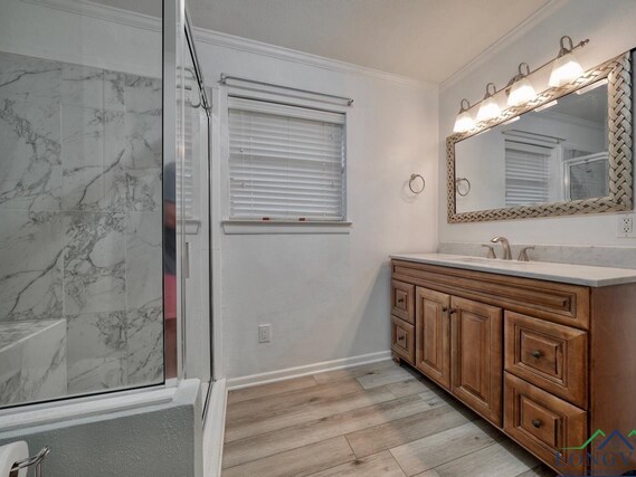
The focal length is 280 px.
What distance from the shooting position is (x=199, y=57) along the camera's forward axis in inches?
68.4

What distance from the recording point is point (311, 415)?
61.0 inches

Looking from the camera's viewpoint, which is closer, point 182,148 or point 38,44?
point 182,148

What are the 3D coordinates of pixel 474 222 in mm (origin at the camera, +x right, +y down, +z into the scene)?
(1142, -114, 2008)

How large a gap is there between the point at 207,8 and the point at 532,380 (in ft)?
8.08

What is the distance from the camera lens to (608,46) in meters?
1.31

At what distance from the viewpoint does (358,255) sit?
6.97 feet

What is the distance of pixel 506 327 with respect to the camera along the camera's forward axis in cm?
125

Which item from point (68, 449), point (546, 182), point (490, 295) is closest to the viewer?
point (68, 449)

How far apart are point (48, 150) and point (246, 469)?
1.75m

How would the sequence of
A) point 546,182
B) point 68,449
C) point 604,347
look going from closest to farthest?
point 68,449 < point 604,347 < point 546,182

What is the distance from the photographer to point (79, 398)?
72cm

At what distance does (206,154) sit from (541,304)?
73.2 inches

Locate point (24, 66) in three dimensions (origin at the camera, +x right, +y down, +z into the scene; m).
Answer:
(-1.37, -0.80, 1.30)

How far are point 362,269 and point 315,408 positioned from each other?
0.98m

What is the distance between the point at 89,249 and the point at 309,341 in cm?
143

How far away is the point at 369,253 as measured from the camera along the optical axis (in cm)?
215

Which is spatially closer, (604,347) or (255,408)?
(604,347)

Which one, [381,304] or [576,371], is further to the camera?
[381,304]

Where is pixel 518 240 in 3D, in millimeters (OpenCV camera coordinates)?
(1245, 14, 1710)

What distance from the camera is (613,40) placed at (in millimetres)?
1291

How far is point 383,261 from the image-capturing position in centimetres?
220

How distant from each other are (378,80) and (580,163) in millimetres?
1422
